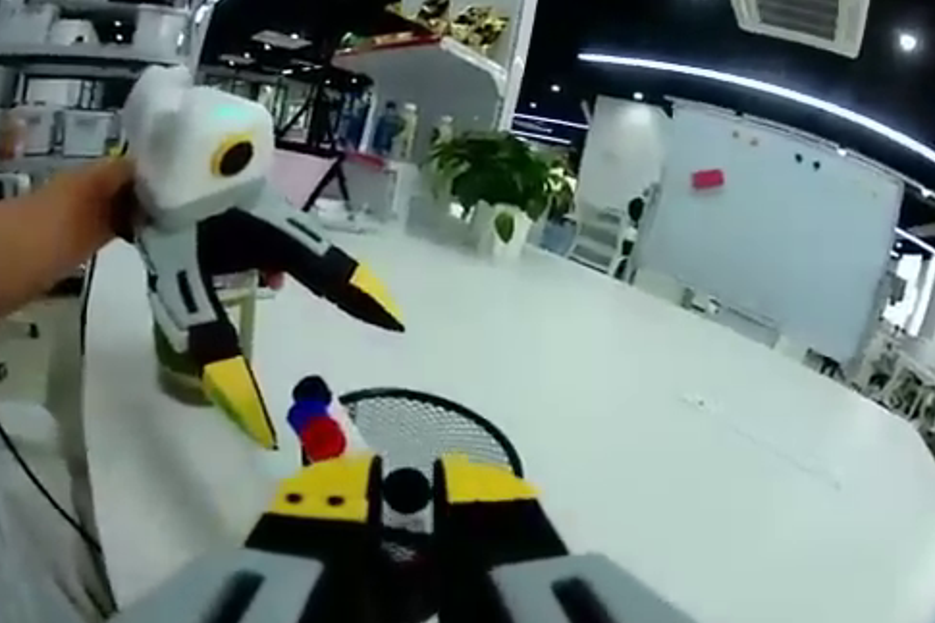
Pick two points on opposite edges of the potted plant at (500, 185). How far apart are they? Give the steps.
Real size ≈ 24.2 cm
Endpoints: (464, 207), (549, 156)
Apparent size = √((549 − 464)² + (207 − 156)²) = 99 px
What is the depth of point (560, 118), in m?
5.118
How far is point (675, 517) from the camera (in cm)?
22.2
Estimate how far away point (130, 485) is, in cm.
17.0
